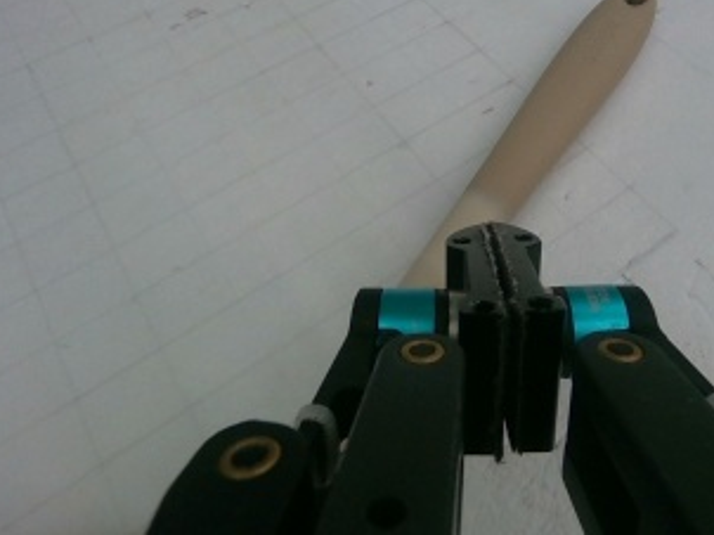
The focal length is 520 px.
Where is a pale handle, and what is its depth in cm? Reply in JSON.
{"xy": [582, 74], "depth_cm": 17.5}
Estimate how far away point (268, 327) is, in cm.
14.5
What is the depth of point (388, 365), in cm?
6.2
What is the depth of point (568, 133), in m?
0.170
